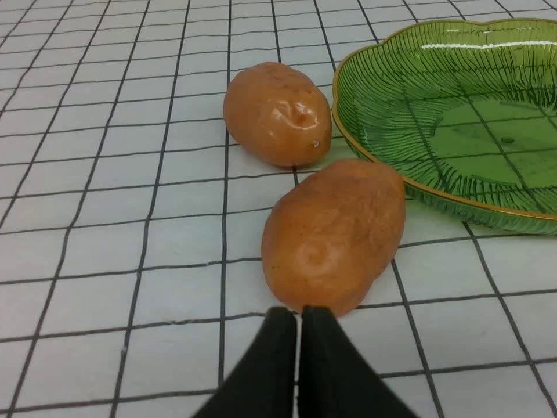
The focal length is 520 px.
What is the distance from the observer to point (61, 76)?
47.3cm

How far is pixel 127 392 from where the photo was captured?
0.238 metres

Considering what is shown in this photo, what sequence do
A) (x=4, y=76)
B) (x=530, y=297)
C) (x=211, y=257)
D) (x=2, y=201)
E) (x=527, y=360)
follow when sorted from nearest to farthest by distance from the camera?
(x=527, y=360)
(x=530, y=297)
(x=211, y=257)
(x=2, y=201)
(x=4, y=76)

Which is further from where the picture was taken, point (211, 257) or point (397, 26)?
point (397, 26)

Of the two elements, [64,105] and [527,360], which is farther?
[64,105]

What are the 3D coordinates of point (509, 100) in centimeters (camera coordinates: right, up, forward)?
(17.9, 8.4, 40.6)

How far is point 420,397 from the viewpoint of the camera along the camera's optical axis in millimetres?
229

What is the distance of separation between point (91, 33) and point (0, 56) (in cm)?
8.8

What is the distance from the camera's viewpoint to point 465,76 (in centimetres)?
42.8

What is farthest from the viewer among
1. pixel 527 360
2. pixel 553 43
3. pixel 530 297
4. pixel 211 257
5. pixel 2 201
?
pixel 553 43

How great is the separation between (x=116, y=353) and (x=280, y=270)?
9.0 centimetres

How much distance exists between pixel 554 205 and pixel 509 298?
0.083 meters

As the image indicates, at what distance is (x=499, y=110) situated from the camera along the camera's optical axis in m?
0.398

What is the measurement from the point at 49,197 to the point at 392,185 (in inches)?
8.74

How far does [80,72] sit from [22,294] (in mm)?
258

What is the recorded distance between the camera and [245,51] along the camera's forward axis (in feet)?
1.624

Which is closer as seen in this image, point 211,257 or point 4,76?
point 211,257

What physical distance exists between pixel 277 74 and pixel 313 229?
0.147m

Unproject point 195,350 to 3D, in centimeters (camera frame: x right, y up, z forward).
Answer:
(-4.0, -6.8, 25.3)

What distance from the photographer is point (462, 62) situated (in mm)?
429

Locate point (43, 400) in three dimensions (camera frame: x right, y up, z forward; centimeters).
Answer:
(-10.5, -8.6, 23.7)

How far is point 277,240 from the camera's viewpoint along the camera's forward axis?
0.804 feet

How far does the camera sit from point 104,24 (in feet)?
1.836
